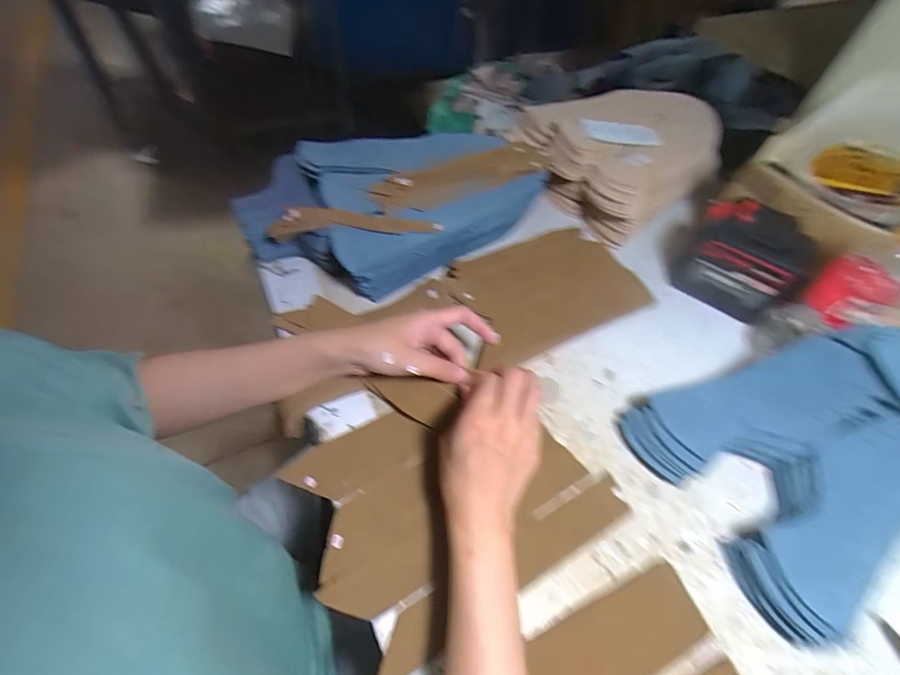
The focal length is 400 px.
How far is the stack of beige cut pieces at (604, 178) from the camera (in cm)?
60.2
